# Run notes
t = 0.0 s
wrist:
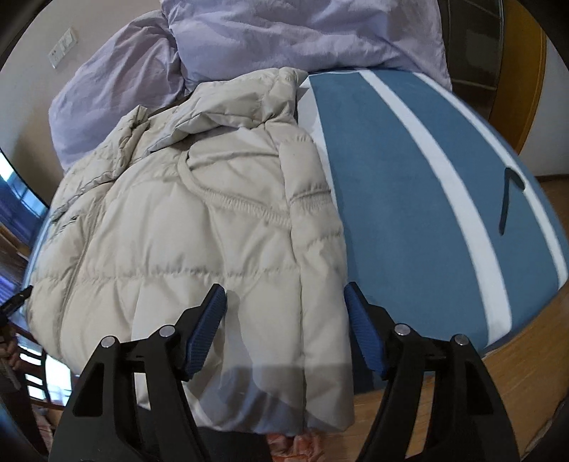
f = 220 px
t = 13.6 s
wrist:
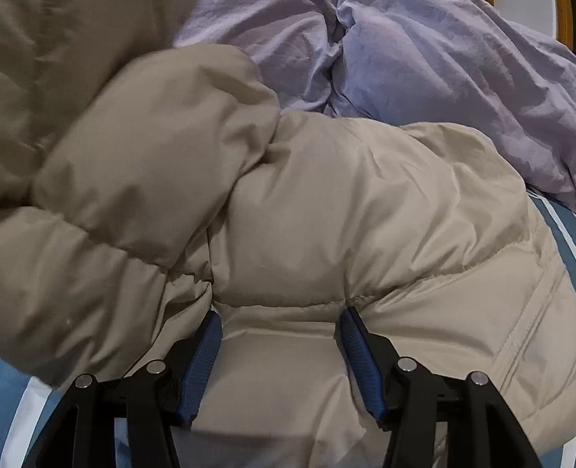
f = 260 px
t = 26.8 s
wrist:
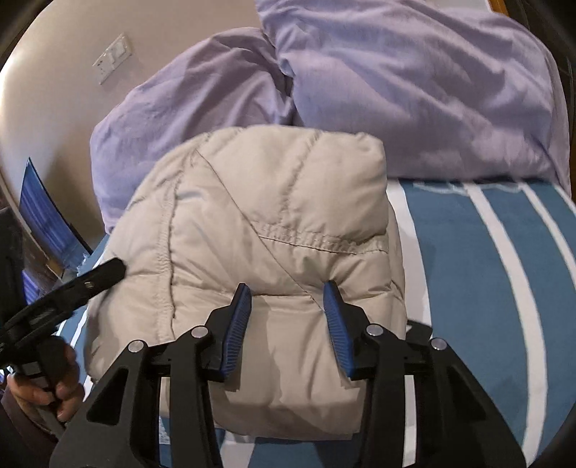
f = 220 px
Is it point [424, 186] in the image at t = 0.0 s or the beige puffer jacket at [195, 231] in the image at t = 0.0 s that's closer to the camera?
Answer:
The beige puffer jacket at [195, 231] in the image at t = 0.0 s is closest.
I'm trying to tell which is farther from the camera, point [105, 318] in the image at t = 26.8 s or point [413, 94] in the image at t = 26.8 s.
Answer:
That would be point [413, 94] in the image at t = 26.8 s.
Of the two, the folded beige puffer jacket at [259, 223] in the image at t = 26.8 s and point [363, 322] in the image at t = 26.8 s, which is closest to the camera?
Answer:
Point [363, 322] in the image at t = 26.8 s sits closer.
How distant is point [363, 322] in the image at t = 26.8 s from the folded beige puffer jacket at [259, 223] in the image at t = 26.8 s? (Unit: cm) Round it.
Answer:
About 8 centimeters.
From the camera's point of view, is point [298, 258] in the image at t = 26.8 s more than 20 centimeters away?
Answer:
no
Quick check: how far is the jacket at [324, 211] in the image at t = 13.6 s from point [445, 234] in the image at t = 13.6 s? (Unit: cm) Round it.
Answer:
Approximately 7 centimeters.
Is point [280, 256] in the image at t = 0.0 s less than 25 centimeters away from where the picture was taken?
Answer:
yes
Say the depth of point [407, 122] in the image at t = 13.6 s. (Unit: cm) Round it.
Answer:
Around 33 centimeters.
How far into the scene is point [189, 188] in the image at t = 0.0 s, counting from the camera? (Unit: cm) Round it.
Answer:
About 16 centimeters from the camera.
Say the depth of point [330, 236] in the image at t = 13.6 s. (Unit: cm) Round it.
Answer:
11 centimeters from the camera.
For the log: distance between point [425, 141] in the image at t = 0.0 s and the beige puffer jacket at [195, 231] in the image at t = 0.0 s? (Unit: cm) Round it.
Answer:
The distance is about 25 centimeters.
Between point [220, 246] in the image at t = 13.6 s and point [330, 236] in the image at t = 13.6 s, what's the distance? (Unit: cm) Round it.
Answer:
About 5 centimeters.
